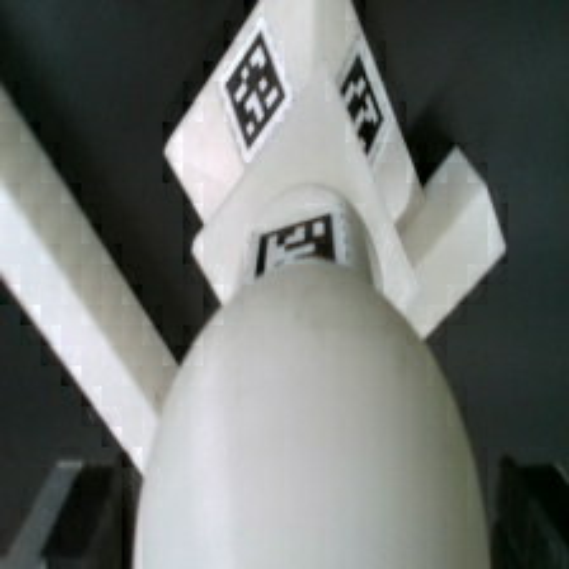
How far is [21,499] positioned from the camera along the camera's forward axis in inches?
9.31

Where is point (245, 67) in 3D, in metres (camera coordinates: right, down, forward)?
(-0.018, -0.049, 0.164)

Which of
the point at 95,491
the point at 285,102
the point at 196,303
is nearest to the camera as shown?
the point at 95,491

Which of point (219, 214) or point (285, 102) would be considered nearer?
point (219, 214)

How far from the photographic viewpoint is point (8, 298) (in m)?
0.202

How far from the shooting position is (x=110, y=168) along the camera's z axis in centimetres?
18.7

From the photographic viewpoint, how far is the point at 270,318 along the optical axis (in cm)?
6.1

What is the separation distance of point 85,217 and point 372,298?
0.170 metres

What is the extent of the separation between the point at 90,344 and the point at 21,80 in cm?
7.1

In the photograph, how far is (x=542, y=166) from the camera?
195 millimetres

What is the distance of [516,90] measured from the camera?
18.5cm

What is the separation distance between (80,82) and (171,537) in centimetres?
15.8

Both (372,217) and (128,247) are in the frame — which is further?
(128,247)

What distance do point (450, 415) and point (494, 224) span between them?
123mm

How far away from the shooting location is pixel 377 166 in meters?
0.172

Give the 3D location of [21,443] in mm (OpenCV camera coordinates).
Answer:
(-150, 52, 226)

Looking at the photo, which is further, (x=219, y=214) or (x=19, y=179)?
(x=19, y=179)

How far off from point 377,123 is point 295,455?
0.134 meters

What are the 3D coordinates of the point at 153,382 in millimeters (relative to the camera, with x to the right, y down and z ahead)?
(-65, 28, 194)

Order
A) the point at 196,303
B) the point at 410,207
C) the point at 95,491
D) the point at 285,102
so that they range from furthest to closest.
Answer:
the point at 196,303, the point at 410,207, the point at 285,102, the point at 95,491

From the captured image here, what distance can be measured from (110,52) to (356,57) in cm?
10.5

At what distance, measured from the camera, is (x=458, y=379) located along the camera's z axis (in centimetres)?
22.6

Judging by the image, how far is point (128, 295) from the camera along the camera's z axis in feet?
0.653
